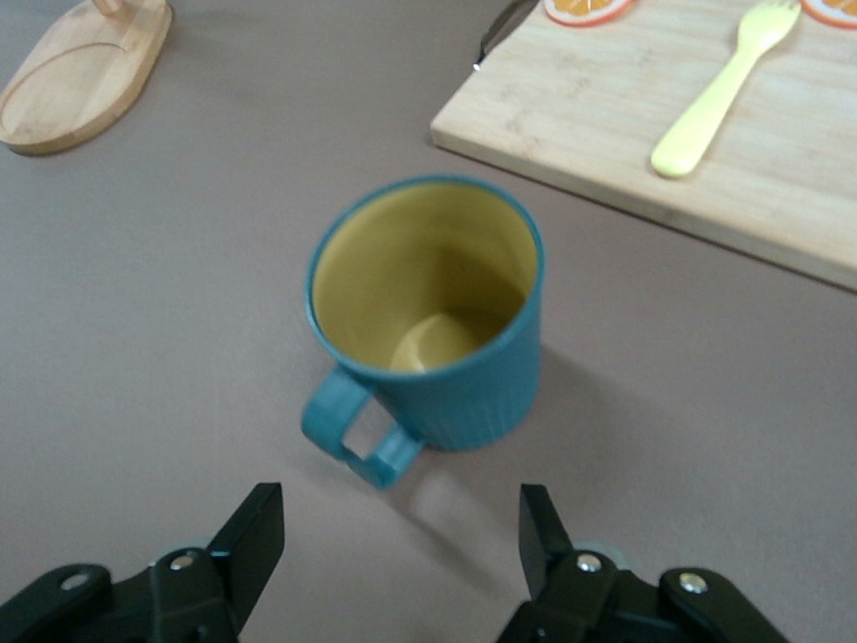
Hooking the yellow fork seen at (x=723, y=94) and towing it rightward across the picture would take it which way, away from the centre or toward the centre? away from the centre
Which way does the bamboo cutting board seen at (x=630, y=127) travel if it's shoved inward, toward the photo's middle, right or left? left
In a left-right flipped copy of this image, is the gripper to the left or right of the yellow fork seen at (x=723, y=94)? right
